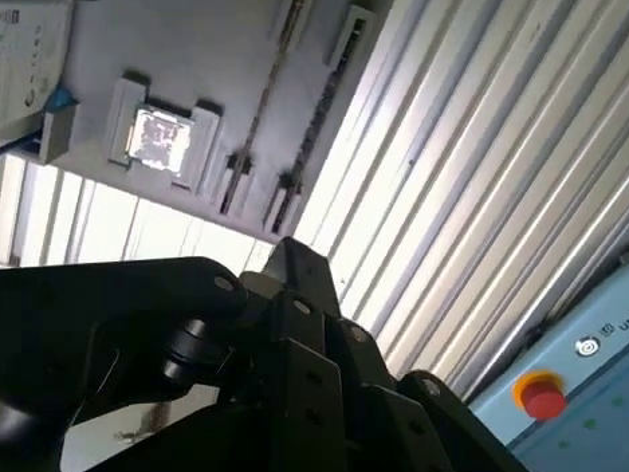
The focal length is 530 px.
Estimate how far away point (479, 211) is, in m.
0.37
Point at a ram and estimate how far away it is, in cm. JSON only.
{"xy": [319, 101], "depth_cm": 32.8}
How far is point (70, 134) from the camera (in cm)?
34.0
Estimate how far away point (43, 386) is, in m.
0.07
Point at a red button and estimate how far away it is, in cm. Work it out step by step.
Location: (541, 396)
Edge pixels: (534, 382), (553, 419)
Size in the image = √((553 − 534)² + (419 − 382)²) = 42 px
True size ≈ 3.1 cm
Depth = focal length × true size ÷ size in the image = 530 × 3.1 ÷ 42 = 39.1 cm
